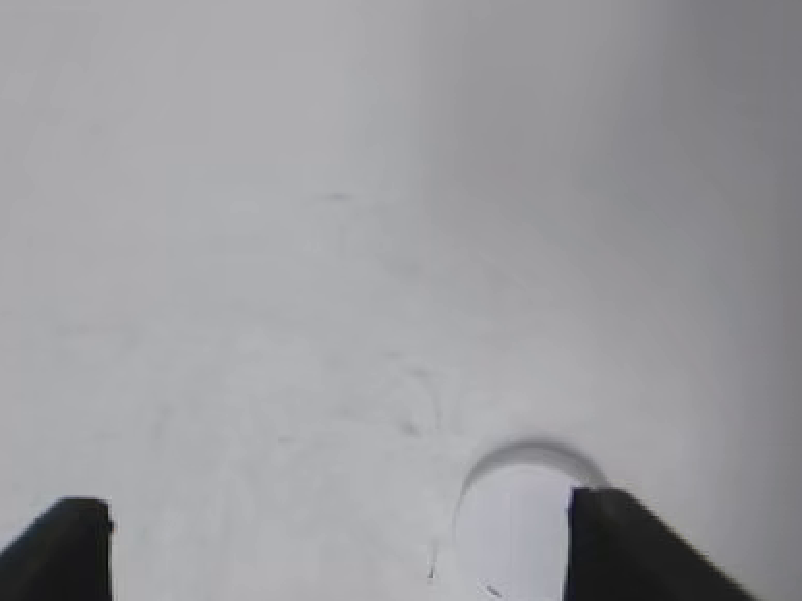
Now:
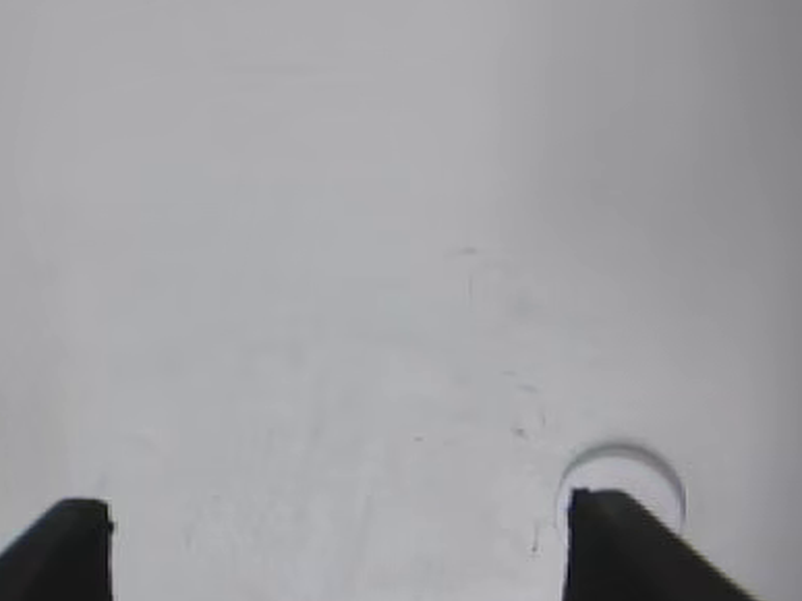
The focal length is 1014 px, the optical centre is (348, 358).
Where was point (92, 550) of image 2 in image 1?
on the gripper
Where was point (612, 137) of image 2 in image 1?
[515, 41]
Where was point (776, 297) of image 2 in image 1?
[729, 250]
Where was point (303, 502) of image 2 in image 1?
[146, 519]
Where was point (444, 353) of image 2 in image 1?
[311, 330]
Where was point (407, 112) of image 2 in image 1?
[248, 13]
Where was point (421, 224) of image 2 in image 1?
[274, 163]
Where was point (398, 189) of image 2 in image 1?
[243, 117]
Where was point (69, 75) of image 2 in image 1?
out of view
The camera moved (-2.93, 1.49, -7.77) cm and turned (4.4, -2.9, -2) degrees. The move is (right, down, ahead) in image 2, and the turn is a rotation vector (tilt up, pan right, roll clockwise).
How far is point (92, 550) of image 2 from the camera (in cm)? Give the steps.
Match in image 1: it moves with the camera, so can't triangulate
Estimated depth ≈ 11.0 cm
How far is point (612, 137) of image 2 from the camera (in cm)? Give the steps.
Match in image 1: (515, 41)
Lens distortion: small
With the camera's turn undone = (515, 41) rotated by (-4.4, 2.9, 2) degrees = (574, 129)
Shift in x = 574 - 612 = -38 px
Pixels from centre = 574 - 348 = 226 px
Depth = (focal length * move right - pixels from centre * move ahead) / shift = (1014 * (-2.93) - 226 * (-7.77)) / (-38) = (-2971.02 - (-1756.02)) / (-38) = -1215 / (-38) = 32.0 cm
